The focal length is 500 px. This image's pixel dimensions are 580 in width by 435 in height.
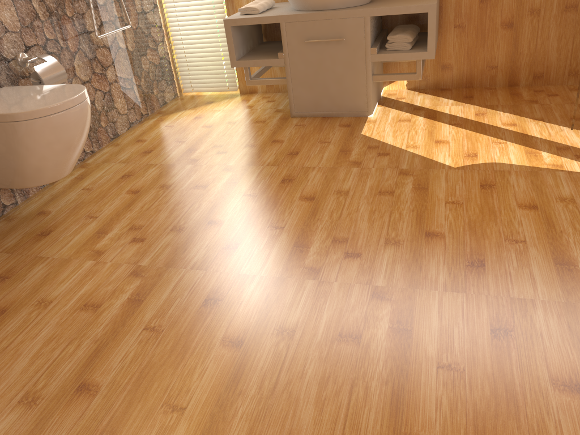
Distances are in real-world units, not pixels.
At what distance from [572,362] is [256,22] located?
225 cm

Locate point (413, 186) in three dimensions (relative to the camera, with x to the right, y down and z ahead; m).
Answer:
(0.51, -0.13, 2.06)

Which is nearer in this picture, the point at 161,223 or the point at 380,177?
the point at 161,223

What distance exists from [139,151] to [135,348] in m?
1.58

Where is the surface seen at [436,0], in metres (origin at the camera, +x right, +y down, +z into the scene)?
(0.74, -1.09, 2.52)

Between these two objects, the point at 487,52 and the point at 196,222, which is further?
the point at 487,52

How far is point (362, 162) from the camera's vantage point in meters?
2.32

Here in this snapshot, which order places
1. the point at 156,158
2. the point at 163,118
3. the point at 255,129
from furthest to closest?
the point at 163,118
the point at 255,129
the point at 156,158

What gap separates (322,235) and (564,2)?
6.72 ft

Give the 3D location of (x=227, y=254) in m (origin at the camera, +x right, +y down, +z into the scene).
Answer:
(-0.22, 0.13, 1.78)

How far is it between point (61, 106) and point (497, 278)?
1.61 metres

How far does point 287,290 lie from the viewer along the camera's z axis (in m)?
1.57

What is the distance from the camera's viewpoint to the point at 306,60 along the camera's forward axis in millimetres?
2769

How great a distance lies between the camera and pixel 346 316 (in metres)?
1.43

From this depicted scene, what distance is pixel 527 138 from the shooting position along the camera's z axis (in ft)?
7.69

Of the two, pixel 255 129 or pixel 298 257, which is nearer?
pixel 298 257

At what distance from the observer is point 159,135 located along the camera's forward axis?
2961 millimetres

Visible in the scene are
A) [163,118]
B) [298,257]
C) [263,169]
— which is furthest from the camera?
[163,118]

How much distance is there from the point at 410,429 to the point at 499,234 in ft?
2.79

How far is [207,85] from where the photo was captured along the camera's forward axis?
3570 mm

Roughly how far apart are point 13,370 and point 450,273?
1293 mm

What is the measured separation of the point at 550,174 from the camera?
2021 mm

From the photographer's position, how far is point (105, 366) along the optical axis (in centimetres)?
137
